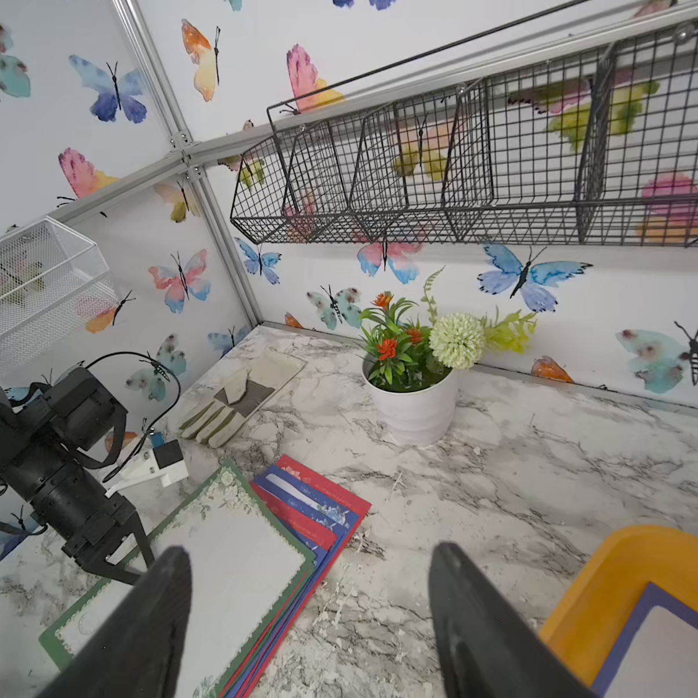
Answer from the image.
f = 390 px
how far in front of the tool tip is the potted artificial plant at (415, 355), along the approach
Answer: Around 37.6 centimetres to go.
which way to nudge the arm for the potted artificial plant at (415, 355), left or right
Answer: Right.
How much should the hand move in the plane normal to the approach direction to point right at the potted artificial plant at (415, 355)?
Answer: Shift 14.2 centimetres to the right and 14.1 centimetres down.
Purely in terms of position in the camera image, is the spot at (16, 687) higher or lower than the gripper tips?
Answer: In the camera image, the spot at (16, 687) appears lower than the gripper tips.
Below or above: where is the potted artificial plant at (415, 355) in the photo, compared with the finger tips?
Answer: The potted artificial plant at (415, 355) appears above the finger tips in the photo.
